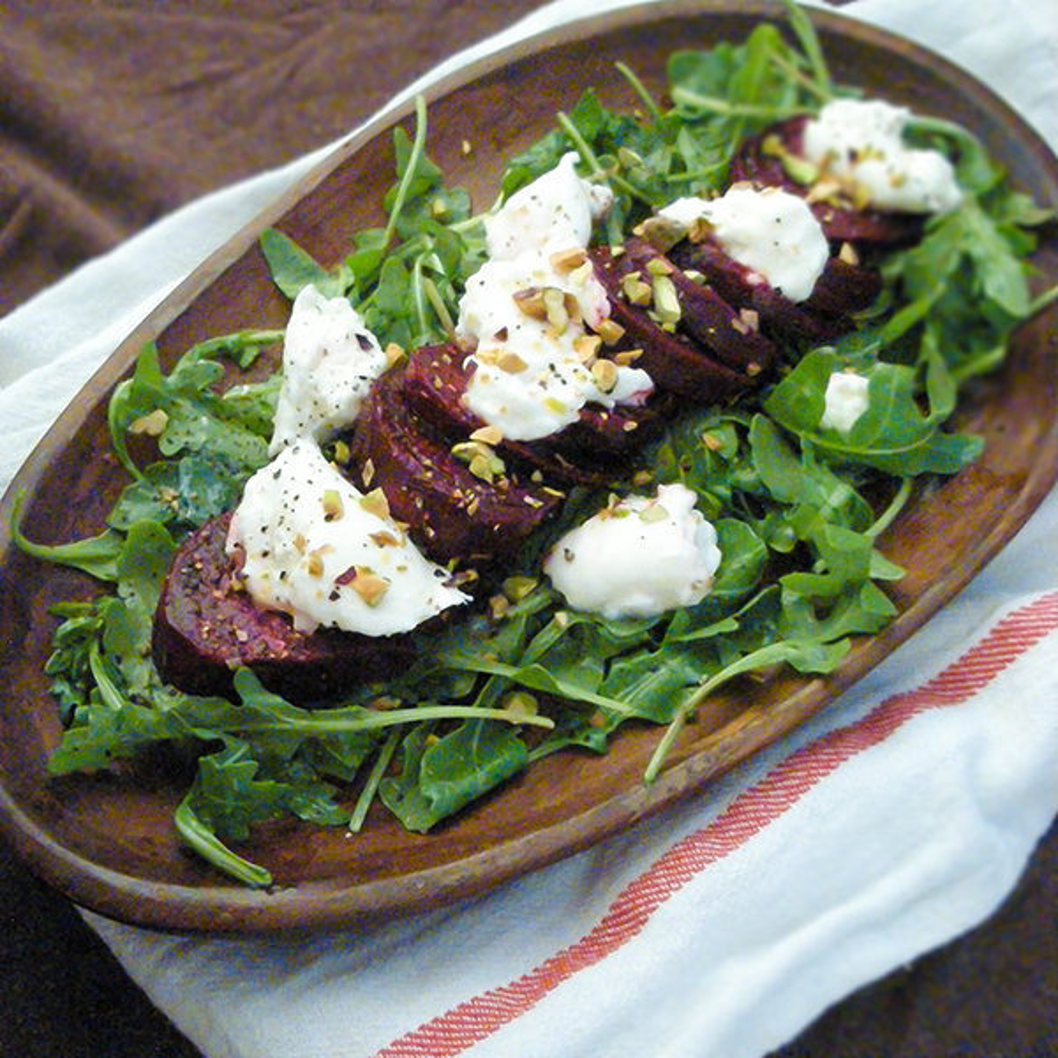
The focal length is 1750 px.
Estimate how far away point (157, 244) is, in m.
0.521
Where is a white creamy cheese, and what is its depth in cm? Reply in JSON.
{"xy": [538, 337], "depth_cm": 39.9}
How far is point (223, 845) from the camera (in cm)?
40.5
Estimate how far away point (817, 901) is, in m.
0.409
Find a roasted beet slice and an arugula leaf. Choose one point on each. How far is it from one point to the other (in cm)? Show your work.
Roasted beet slice: at (552, 454), depth ~ 40.4 cm
Arugula leaf: at (450, 771), depth ~ 41.4 cm
Difference across the image ~ 7.9 cm
Depth difference = 41.4 - 40.4 = 1.0 cm
Distance = sqrt(difference across the image**2 + depth difference**2) = sqrt(7.9**2 + 1.0**2) = 8.0 cm
